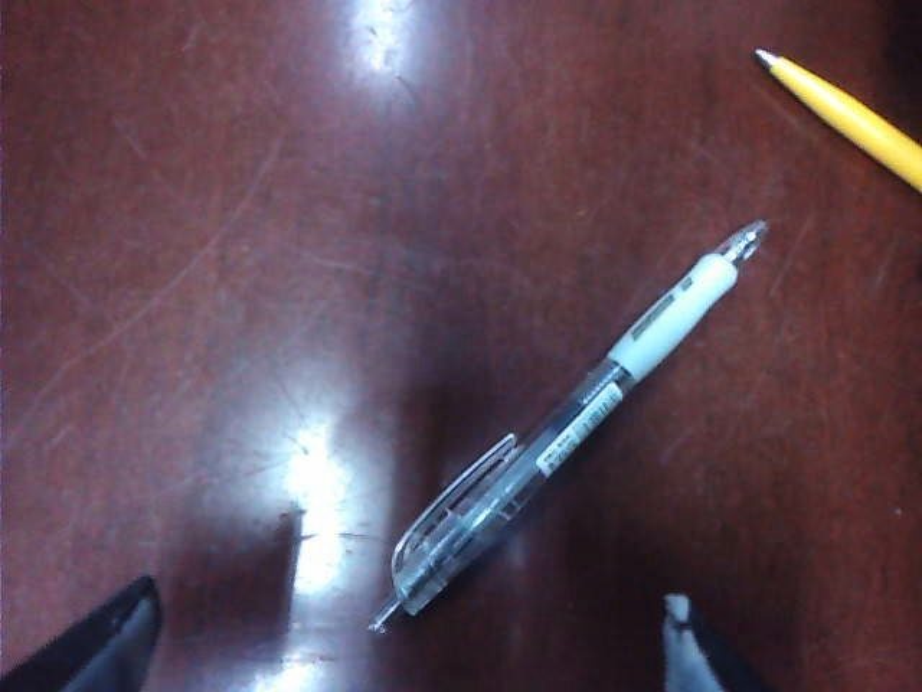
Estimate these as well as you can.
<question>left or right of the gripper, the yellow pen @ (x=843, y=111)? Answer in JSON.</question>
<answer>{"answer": "right"}</answer>
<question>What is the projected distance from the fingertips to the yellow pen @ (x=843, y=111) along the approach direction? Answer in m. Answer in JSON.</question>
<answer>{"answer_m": 0.131}</answer>
